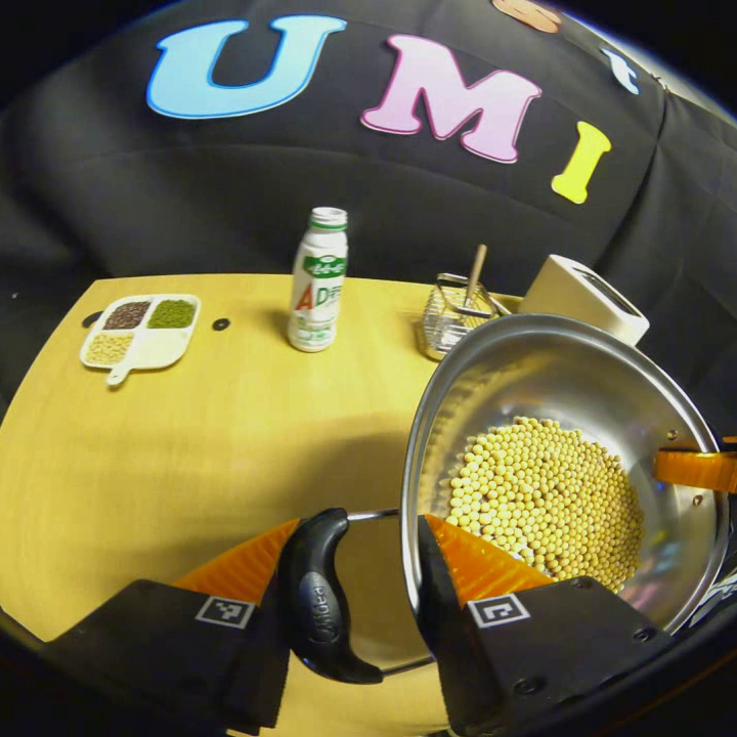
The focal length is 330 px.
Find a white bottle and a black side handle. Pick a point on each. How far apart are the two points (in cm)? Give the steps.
White bottle: pixel (318, 267), depth: about 33.0 cm
Black side handle: pixel (314, 605), depth: about 7.4 cm
Gap across the image: about 21.1 cm
Depth gap = 33.0 - 7.4 = 25.6 cm
Distance = sqrt(gap across the image^2 + depth gap^2) = sqrt(21.1^2 + 25.6^2) = 33.2 cm
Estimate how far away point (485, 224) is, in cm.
66.6
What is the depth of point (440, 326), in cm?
43.4
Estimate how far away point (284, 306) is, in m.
0.489
